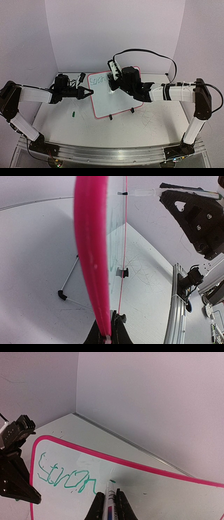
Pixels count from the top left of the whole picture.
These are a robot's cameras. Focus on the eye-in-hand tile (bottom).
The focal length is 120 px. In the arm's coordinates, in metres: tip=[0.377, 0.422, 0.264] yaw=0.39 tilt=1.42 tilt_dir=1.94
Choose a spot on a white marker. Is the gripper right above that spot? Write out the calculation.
White marker: pixel (111, 500)
Where the gripper would land: (112, 496)
Gap right in the image ~ -0.003 m
Gap up in the image ~ -0.012 m
Image right, in the arm's axes = (cos(yaw), sin(yaw)) = (cos(0.39), sin(0.39)) = (0.925, 0.380)
Image up, in the arm's axes = (-sin(yaw), cos(yaw)) = (-0.380, 0.925)
Move = gap right * image right + gap up * image up = -0.003 * (0.925, 0.380) + (-0.012) * (-0.380, 0.925) = (0.002, -0.012) m
Goal = tip + move = (0.377, 0.422) + (0.002, -0.012) = (0.379, 0.410) m
Distance to move = sqrt(0.002**2 + (-0.012)**2) = 0.012 m
Lined up (within 0.02 m)? 0.012 < 0.02, so yes
